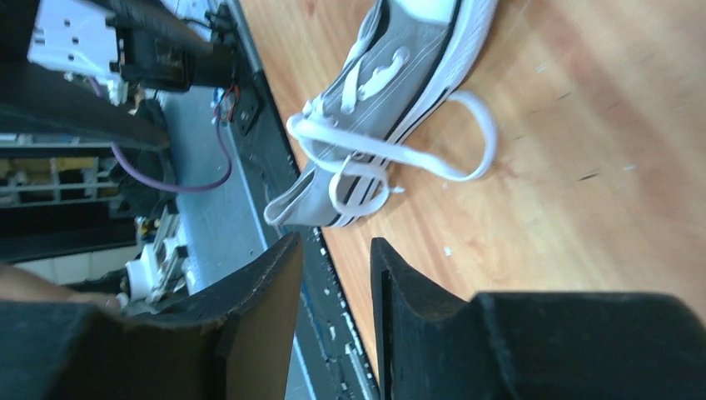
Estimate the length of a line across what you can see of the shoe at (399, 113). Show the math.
Actual size ~ 12.9 cm
Edges: (297, 113), (490, 113)
Size in the image = 490 - 297 = 193 px
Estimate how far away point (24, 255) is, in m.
3.36
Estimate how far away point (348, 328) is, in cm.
35.9
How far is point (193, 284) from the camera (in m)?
0.79
